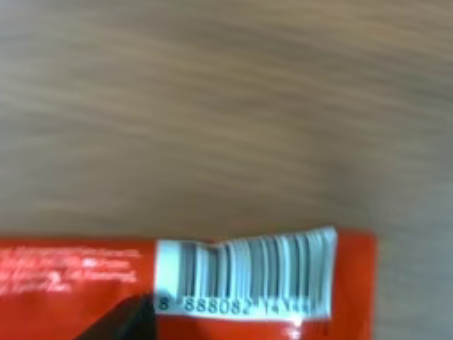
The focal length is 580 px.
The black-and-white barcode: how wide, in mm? 13 mm
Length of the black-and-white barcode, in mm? 30 mm
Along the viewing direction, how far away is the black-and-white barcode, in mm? 96 mm
